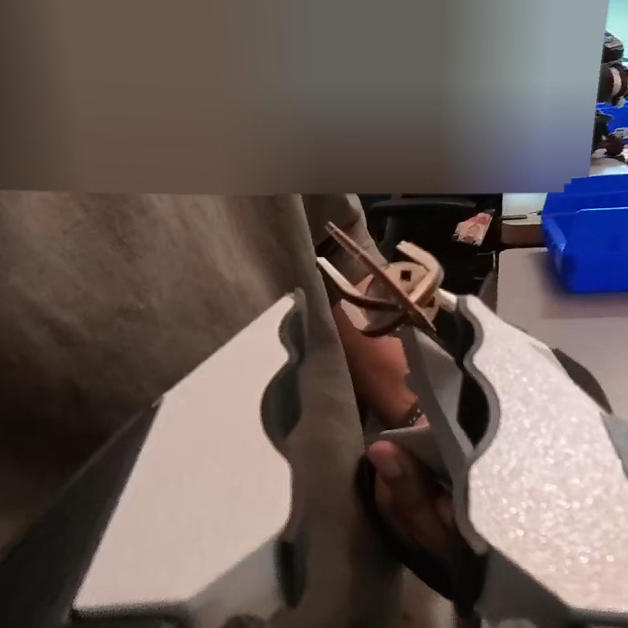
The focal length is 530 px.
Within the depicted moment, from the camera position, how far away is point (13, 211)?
0.16 m

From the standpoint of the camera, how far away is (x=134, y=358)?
0.18m

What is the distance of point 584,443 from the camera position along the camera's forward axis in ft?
0.26

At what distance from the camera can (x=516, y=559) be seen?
0.06m

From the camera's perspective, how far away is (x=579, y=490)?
2.81 inches

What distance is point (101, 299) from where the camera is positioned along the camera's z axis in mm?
173

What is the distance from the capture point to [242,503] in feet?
0.25

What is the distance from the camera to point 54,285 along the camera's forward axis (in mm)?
164

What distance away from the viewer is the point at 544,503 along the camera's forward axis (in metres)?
0.07
